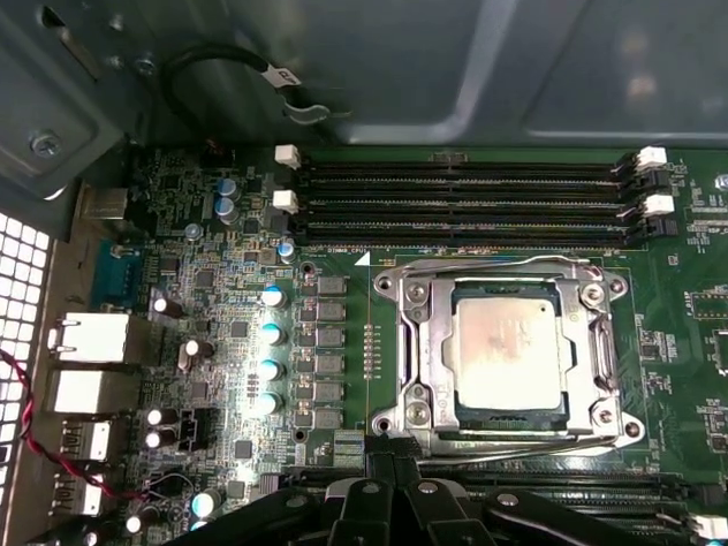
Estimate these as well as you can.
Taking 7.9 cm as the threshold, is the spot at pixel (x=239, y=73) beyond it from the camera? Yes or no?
yes
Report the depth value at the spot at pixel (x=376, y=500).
about 10 cm
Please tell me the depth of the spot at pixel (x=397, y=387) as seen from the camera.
about 17 cm
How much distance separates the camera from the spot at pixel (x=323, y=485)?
about 16 cm
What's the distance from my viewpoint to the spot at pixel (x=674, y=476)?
about 17 cm
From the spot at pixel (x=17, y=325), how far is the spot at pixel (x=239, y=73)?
about 11 cm
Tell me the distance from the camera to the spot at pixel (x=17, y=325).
about 14 cm
